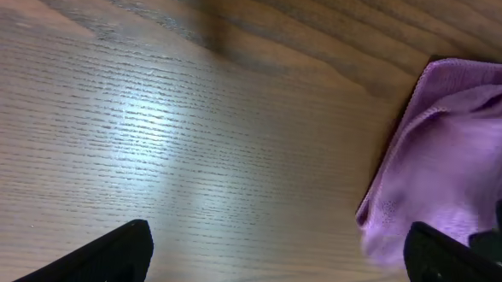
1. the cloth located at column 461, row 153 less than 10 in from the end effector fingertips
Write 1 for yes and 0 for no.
1
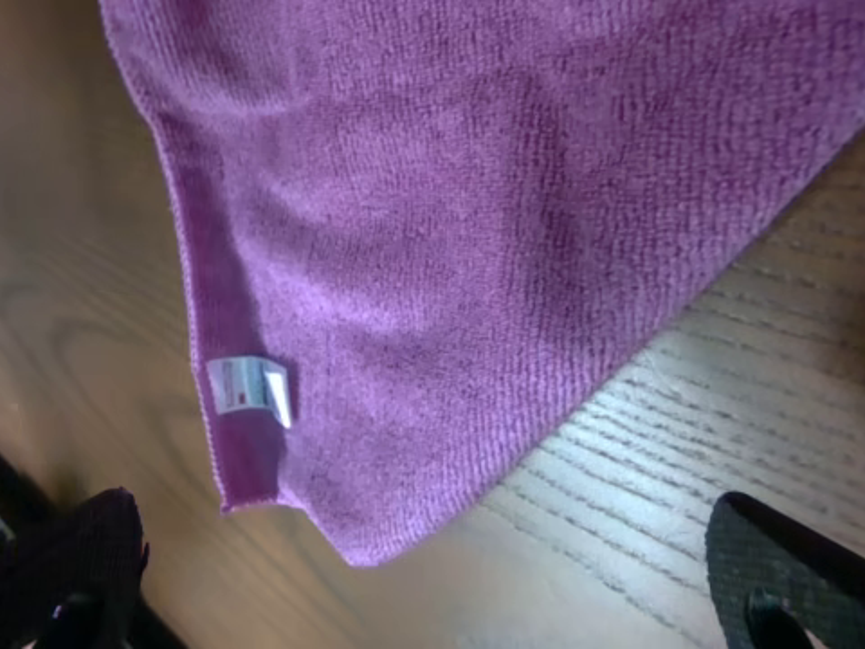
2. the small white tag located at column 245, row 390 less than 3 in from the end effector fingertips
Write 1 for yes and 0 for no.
0
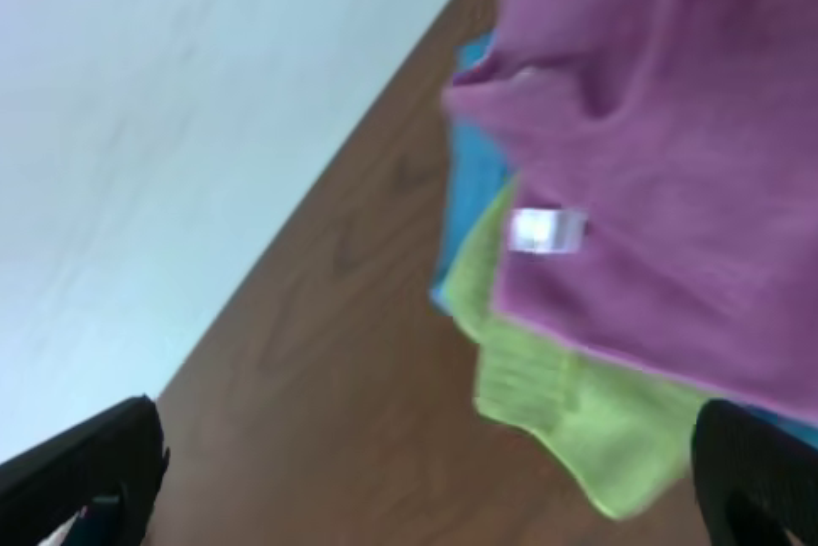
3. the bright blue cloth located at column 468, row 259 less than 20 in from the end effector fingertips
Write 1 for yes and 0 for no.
1
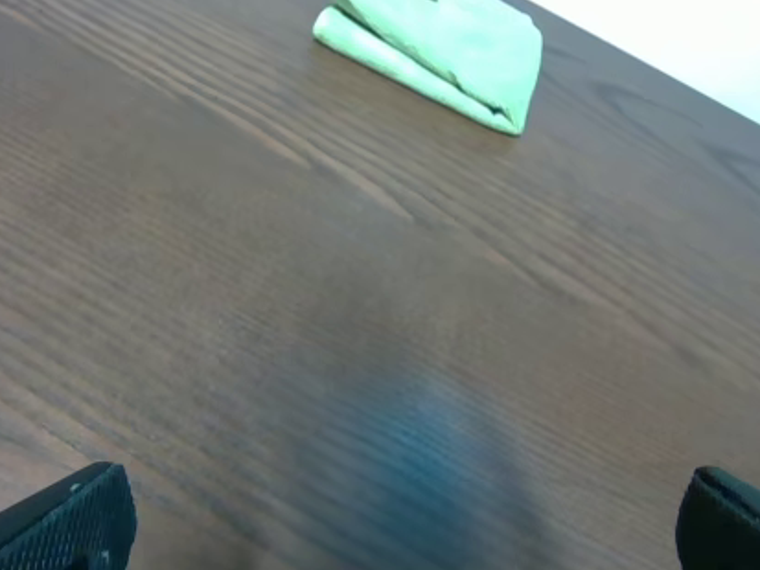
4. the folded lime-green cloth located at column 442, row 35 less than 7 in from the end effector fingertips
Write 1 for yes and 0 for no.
0
